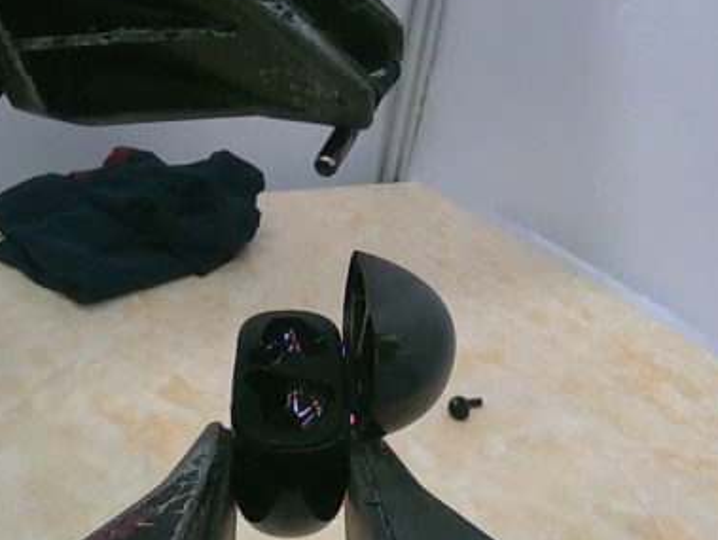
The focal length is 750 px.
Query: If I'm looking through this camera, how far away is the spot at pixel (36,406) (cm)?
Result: ~44.4 cm
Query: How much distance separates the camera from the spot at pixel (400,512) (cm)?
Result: ~9.7 cm
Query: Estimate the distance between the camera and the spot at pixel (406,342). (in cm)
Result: ~12.4 cm
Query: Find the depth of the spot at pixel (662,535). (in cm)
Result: ~43.6 cm
